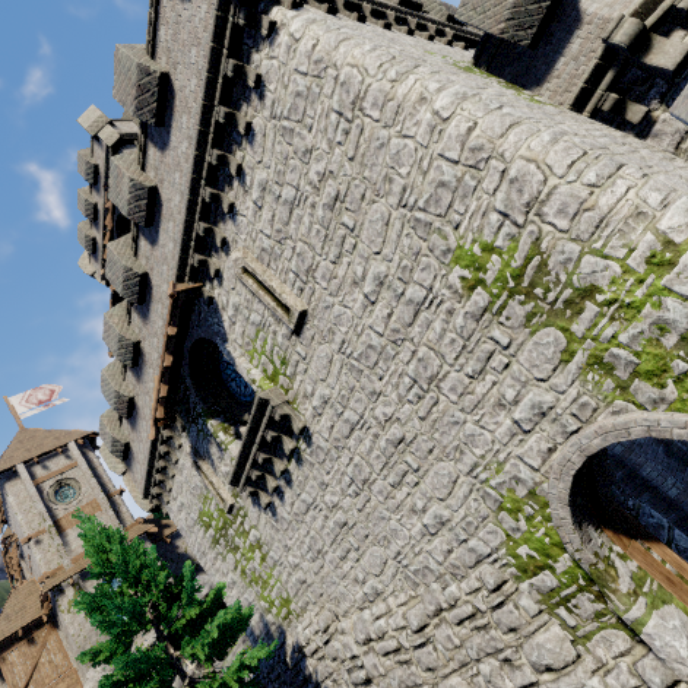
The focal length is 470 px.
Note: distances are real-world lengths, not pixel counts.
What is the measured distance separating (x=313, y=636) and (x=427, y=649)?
478 centimetres

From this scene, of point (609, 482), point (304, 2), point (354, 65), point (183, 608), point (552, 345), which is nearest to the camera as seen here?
point (552, 345)

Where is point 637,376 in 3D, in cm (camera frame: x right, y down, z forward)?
(394, 40, 659)

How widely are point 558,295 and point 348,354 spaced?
4507 millimetres

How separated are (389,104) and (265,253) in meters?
4.63

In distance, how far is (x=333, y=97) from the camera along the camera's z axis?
27.2ft

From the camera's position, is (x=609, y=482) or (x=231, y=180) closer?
(x=609, y=482)

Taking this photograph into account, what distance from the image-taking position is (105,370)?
724 inches

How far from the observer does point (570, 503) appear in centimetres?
778

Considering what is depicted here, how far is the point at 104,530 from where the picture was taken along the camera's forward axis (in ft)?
48.5

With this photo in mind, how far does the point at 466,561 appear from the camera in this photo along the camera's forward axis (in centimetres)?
971

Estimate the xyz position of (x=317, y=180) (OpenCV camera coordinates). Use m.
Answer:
(-0.55, -3.32, 9.17)

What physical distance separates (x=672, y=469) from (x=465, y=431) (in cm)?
823

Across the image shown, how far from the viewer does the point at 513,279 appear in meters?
7.25

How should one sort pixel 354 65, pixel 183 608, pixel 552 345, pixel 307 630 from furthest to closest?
pixel 307 630
pixel 183 608
pixel 354 65
pixel 552 345

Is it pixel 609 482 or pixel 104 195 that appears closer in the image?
pixel 609 482

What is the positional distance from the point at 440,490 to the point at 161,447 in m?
12.3

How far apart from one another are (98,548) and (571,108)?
17.1m

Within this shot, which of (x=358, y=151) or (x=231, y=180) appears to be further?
(x=231, y=180)

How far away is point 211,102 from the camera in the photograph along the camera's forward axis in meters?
10.1

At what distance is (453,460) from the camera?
30.0 ft

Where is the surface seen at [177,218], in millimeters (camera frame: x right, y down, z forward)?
(-4575, -3452, 12308)

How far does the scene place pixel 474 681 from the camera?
9.99m
